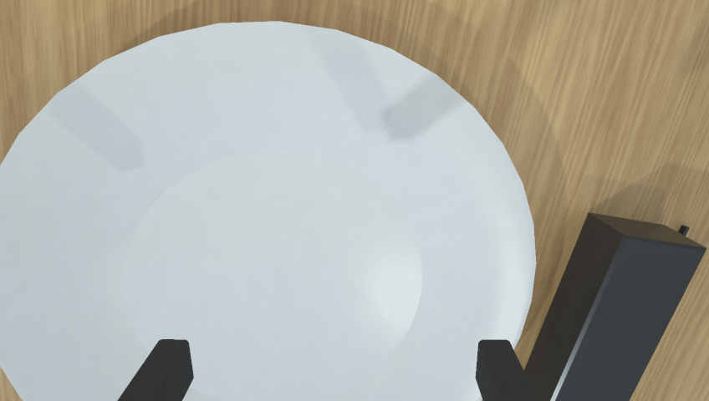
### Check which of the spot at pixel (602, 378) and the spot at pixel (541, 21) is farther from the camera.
The spot at pixel (602, 378)

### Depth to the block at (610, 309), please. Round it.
0.23m

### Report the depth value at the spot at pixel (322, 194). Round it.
0.22m

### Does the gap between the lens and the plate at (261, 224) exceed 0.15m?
Yes

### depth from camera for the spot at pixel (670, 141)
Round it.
0.24m

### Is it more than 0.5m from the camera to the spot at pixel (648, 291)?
No

